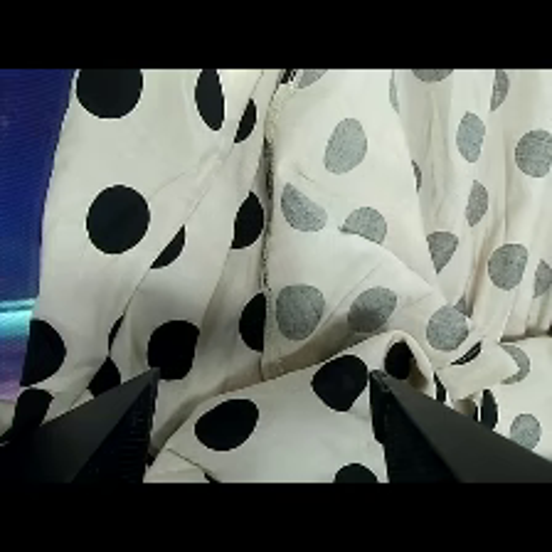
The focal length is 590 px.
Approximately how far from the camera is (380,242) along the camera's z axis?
1.057 feet

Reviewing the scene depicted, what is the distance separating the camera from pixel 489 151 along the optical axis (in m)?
0.360

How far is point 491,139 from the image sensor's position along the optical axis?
0.360 metres

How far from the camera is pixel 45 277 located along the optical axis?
0.241 meters

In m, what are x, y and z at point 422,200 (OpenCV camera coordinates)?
(0.094, -0.049, 0.339)

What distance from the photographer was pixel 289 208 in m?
0.278

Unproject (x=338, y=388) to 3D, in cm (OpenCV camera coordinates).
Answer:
(3.6, 4.6, 26.6)

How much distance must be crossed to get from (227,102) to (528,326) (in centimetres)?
26.5

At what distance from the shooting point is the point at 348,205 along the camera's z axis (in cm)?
30.6

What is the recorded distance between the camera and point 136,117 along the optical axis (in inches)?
9.80

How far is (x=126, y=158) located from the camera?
0.250 m

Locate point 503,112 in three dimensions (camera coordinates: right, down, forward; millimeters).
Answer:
(150, -107, 361)

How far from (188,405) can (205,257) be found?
0.233 ft

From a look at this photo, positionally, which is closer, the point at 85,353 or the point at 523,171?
the point at 85,353

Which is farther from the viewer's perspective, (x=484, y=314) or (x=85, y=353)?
(x=484, y=314)

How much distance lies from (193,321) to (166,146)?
3.18 inches

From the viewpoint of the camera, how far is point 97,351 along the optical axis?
0.255 meters

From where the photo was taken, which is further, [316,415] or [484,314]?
[484,314]

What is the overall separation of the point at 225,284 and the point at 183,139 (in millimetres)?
71

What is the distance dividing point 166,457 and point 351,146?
0.575 ft

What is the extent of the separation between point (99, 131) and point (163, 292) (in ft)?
0.243
